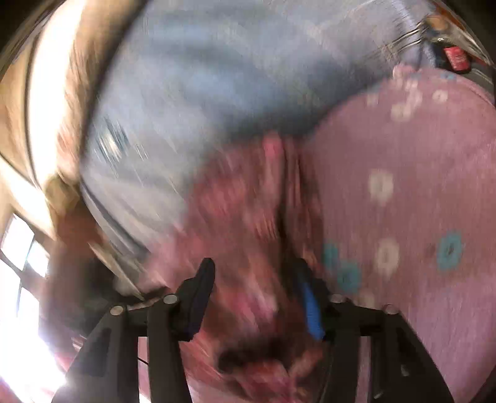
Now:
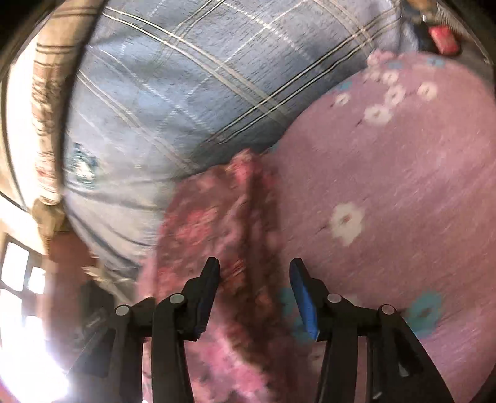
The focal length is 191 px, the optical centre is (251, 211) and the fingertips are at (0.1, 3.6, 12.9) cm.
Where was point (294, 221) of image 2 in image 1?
[334, 188]
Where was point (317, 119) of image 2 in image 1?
[353, 113]
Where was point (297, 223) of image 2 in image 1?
[337, 189]
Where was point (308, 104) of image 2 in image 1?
[342, 100]
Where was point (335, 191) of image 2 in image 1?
[369, 165]
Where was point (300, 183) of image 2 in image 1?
[339, 160]
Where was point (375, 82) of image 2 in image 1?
[399, 88]
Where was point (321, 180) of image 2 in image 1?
[357, 158]
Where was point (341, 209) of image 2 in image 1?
[374, 178]
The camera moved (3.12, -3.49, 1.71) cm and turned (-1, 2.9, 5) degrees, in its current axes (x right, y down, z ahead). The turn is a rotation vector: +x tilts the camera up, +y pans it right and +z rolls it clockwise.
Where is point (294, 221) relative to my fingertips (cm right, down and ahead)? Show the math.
Match in image 1: (334, 188)
Lens distortion: small
With the camera's turn undone = (334, 188) rotated by (1, -2.9, -5) degrees = (321, 178)
Disparity in y = 178 - 221 = -43 px
Pixels from centre = 178 - 211 = -33 px
Depth = (focal length · move down - pixels from centre · move ahead) / disparity = (191 · (-3.49) - (-33) · 1.71) / (-43) = (-666.59 - (-56.43)) / (-43) = -610.16 / (-43) = 14.2 cm
Right of the camera = (x - centre x) · depth / focal length = (294 - 251) · 14.2 / 191 = 3.2 cm
Down from the camera = (y - centre y) · depth / focal length = (221 - 211) · 14.2 / 191 = 0.7 cm
Offset = (right, down, depth) - fingertips = (3.2, 0.7, 14.2) - (0.1, 3.6, 12.9) = (3.1, -2.9, 1.3) cm
Is that point where the fingertips would close? no
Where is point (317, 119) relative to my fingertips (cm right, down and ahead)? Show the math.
Match in image 1: (353, 113)
Lens distortion: too large to triangulate
Depth by eye ≈ 16.6 cm
Right of the camera ≈ 6.6 cm
Down from the camera ≈ -9.2 cm
Offset = (right, down, depth) - fingertips = (6.6, -9.2, 16.6) - (0.1, 3.6, 12.9) = (6.5, -12.8, 3.7) cm
Is that point where the fingertips would close? no
